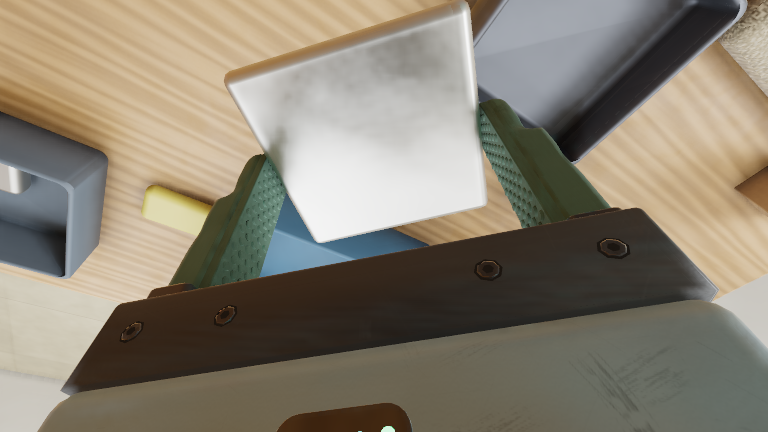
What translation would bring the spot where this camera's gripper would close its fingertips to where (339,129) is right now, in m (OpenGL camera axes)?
(-0.014, 0.004, 0.015)

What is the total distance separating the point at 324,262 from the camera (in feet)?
1.543

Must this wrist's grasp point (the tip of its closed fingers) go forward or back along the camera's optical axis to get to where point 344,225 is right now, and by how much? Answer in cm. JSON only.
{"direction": "forward", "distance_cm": 1.8}

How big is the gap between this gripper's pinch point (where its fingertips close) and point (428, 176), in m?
0.026

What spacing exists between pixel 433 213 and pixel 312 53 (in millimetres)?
87

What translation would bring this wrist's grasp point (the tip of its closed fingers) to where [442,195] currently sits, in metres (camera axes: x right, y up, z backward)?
(0.031, -0.020, -0.008)

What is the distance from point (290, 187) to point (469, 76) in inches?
3.42

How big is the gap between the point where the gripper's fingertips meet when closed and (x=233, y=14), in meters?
0.225

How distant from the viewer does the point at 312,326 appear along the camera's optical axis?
2.35 inches

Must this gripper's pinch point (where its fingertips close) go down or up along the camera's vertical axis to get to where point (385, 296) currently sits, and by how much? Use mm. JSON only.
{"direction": "down", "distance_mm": 44}

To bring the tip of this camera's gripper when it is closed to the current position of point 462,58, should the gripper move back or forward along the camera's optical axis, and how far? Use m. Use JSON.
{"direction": "back", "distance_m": 0.031}

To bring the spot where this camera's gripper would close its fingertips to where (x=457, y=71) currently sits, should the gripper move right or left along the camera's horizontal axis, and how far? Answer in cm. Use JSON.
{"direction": "right", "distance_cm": 3.0}

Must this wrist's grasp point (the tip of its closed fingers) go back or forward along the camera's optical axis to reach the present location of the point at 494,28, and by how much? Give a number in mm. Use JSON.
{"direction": "forward", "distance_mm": 138}

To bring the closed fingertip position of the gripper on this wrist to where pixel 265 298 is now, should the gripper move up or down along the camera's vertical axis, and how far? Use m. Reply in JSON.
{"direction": "down", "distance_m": 0.046}

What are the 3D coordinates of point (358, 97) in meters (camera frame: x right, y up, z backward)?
(-0.009, 0.044, -0.127)

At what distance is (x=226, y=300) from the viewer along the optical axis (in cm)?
6.9

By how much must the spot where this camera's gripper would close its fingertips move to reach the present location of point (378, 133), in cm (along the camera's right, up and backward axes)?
(0.2, 0.3, 1.3)

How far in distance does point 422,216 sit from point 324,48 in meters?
0.085

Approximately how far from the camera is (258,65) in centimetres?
12.0

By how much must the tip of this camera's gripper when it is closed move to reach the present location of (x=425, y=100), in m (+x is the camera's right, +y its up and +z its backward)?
(0.019, 0.014, 0.022)
